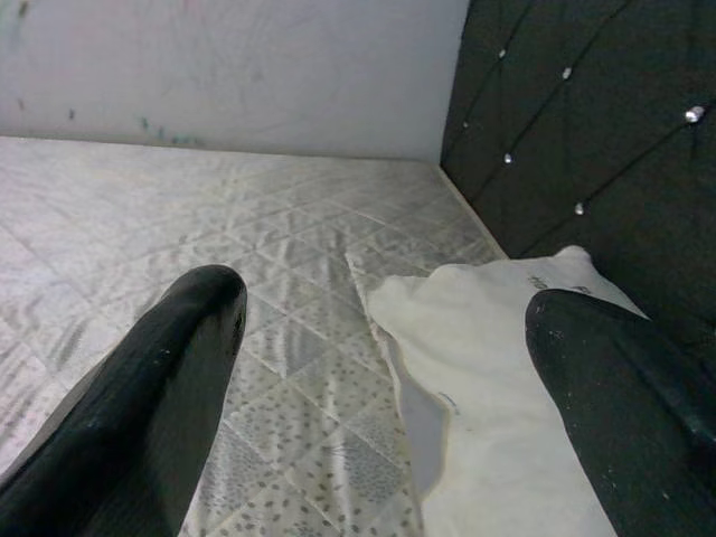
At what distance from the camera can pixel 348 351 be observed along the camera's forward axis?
0.64m

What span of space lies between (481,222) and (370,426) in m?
0.62

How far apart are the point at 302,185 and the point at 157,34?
0.52 meters

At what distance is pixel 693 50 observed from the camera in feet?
1.64

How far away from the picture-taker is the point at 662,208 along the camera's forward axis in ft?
1.75

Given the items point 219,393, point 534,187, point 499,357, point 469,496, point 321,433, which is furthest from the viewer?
point 534,187

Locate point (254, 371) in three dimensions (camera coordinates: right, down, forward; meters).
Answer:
(-0.137, 0.135, 0.587)

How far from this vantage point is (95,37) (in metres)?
1.11

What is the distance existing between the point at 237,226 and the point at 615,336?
0.88 meters

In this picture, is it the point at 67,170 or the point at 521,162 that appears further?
the point at 67,170

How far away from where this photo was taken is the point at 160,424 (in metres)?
0.06

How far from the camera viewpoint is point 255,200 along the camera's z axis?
101.0 centimetres

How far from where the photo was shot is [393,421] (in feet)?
1.80

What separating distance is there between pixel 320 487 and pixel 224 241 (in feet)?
1.71

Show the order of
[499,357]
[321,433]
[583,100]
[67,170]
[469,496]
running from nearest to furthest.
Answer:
[469,496], [499,357], [321,433], [583,100], [67,170]

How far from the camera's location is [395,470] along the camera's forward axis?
19.46 inches

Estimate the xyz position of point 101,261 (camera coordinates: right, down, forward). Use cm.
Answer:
(-43.1, -1.1, 75.3)

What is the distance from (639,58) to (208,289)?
0.68 meters

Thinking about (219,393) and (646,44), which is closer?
(219,393)

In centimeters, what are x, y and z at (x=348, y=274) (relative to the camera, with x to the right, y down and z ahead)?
(-2.1, 1.2, 80.3)

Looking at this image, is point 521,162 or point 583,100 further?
point 521,162

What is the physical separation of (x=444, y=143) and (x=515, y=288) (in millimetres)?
838

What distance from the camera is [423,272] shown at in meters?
0.83
